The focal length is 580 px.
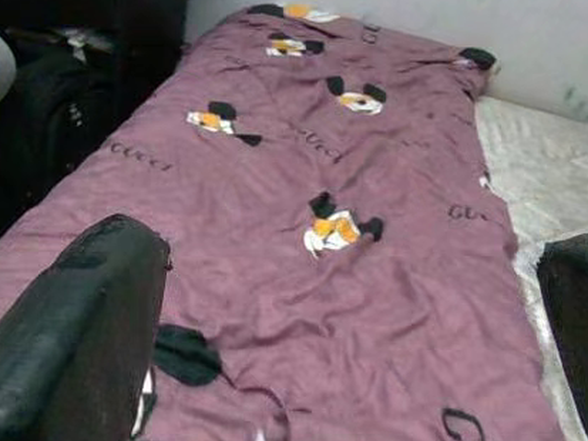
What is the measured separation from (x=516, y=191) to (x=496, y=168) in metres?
0.079

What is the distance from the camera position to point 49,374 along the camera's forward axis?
0.061 m

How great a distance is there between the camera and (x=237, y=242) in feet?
2.277

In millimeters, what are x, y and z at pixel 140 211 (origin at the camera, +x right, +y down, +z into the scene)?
(-186, -10, 713)

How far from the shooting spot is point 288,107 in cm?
102.0

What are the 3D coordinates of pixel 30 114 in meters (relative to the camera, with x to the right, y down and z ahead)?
(-0.469, -0.188, 1.053)

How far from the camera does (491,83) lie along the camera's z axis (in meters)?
1.408

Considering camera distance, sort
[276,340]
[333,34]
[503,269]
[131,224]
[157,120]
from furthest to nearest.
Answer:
[333,34], [157,120], [503,269], [276,340], [131,224]

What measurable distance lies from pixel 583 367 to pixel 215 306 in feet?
1.722

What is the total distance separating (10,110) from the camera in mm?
1046

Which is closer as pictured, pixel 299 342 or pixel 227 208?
pixel 299 342

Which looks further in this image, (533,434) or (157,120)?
(157,120)

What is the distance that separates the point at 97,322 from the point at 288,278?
578 mm

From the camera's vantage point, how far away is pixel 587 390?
0.284 ft

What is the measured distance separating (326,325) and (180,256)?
0.604ft

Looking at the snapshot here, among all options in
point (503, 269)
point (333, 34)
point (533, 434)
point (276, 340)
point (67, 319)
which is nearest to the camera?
point (67, 319)

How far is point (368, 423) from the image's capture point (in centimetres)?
42.0

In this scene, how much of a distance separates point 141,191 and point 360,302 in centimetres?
31.9

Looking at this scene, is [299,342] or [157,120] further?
[157,120]

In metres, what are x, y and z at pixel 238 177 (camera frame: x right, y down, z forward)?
(-0.077, -0.060, 0.817)

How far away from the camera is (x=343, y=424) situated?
408 millimetres

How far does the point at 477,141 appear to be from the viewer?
1.094 metres

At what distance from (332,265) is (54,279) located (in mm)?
603
